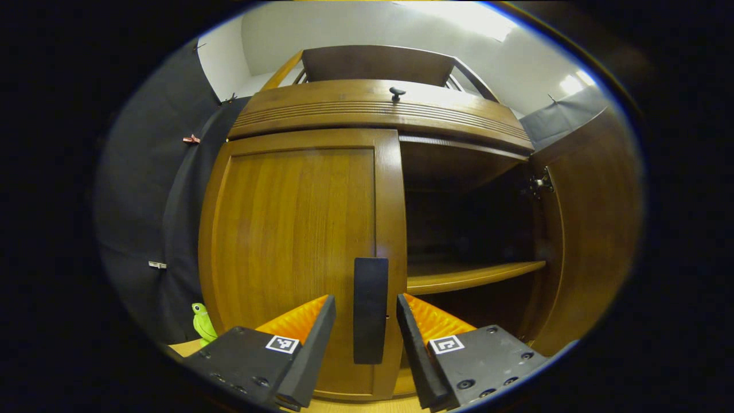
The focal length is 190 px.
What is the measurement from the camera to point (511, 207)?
0.320 meters

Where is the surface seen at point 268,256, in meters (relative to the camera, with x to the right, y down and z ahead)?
(-0.111, 0.061, 0.183)

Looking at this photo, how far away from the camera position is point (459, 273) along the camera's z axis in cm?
27.8

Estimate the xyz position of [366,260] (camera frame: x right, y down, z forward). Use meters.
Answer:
(0.002, 0.051, 0.158)

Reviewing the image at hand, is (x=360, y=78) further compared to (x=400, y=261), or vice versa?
(x=360, y=78)

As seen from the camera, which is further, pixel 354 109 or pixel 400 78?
pixel 400 78

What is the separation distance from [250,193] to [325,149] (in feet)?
0.377

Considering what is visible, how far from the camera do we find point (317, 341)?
0.081 m

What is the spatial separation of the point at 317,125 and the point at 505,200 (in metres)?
0.428

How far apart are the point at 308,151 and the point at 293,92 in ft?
0.589

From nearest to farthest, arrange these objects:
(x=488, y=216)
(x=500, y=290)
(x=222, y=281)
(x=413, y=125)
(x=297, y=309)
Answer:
(x=297, y=309)
(x=222, y=281)
(x=413, y=125)
(x=500, y=290)
(x=488, y=216)

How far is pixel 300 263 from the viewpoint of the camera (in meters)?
0.184

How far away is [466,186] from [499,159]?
21.0 cm

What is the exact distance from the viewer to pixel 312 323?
9.8 centimetres

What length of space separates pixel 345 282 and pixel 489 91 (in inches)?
23.96

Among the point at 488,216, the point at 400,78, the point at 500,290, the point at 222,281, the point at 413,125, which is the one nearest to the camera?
the point at 222,281

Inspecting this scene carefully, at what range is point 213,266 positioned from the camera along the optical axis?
170 millimetres

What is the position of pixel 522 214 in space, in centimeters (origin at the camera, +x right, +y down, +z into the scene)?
(33.0, 1.2, 28.1)

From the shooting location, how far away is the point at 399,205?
0.655ft

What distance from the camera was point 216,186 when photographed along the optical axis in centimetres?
19.6

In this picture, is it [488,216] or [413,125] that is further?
[488,216]

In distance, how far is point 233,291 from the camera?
167mm

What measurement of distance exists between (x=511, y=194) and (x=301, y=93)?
0.489 m
